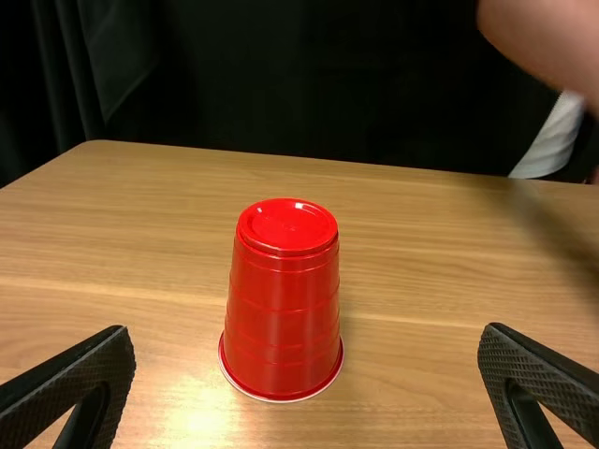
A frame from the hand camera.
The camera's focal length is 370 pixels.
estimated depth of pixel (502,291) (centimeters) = 35.8
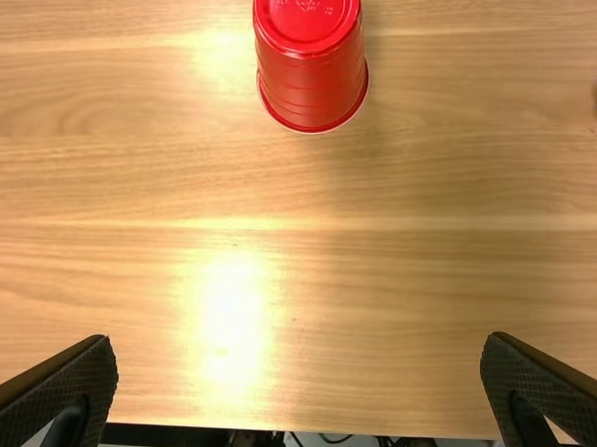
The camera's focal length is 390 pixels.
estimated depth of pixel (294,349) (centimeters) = 33.0
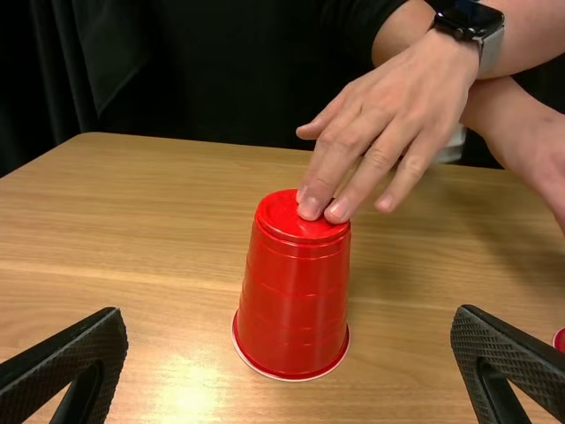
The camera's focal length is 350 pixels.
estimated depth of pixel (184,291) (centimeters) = 31.2
